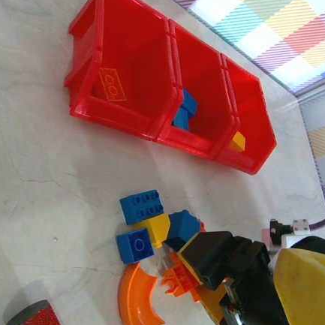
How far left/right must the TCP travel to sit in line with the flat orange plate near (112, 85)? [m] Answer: Left by 0.015 meters
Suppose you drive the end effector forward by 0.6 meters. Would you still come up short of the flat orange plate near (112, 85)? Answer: No
